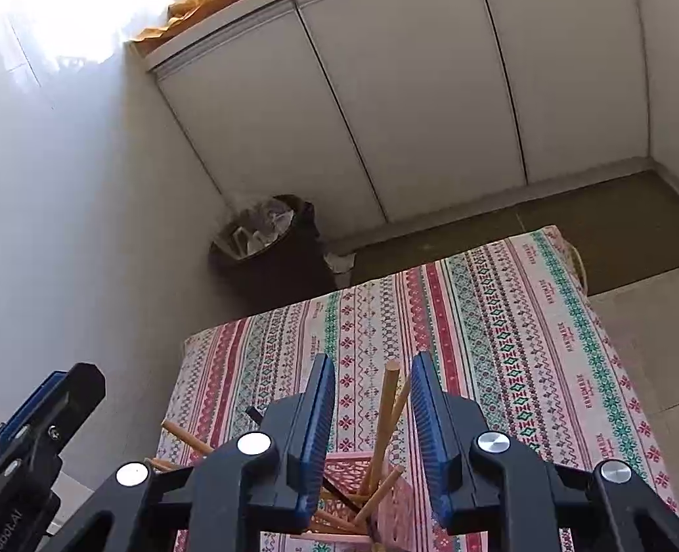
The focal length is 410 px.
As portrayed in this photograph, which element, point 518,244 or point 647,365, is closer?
point 518,244

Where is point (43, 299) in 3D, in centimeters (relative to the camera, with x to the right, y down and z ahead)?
(-45.3, 3.7, 49.5)

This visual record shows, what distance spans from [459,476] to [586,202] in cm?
112.9

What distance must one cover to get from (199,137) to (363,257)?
22.36 inches

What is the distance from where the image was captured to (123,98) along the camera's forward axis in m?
0.745

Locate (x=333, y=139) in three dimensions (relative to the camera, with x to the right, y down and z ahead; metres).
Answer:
(-0.018, -0.331, 0.950)

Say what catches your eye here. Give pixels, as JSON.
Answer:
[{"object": "wooden chopstick", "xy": [387, 411]}, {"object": "basket", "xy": [395, 503]}]

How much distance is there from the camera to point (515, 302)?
1.505 feet

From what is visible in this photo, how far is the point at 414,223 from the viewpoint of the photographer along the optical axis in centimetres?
110.8

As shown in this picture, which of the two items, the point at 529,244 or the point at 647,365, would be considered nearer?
the point at 529,244

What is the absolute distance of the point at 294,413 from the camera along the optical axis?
93 mm

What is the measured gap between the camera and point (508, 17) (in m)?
0.702

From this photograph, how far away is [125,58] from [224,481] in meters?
1.004

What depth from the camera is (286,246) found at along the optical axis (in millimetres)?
873

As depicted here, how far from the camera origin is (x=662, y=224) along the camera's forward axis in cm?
78.5

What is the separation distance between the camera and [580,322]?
1.300 feet

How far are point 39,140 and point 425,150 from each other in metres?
0.850

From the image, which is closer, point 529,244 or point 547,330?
point 547,330
